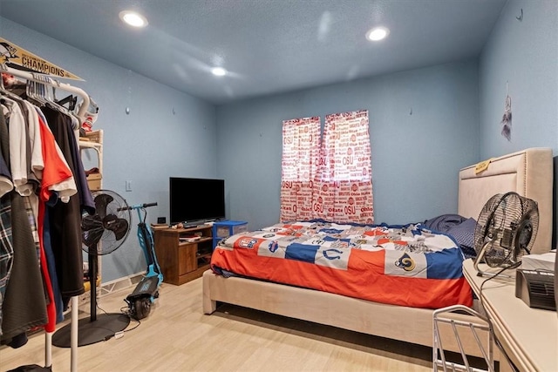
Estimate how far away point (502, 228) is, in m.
1.14
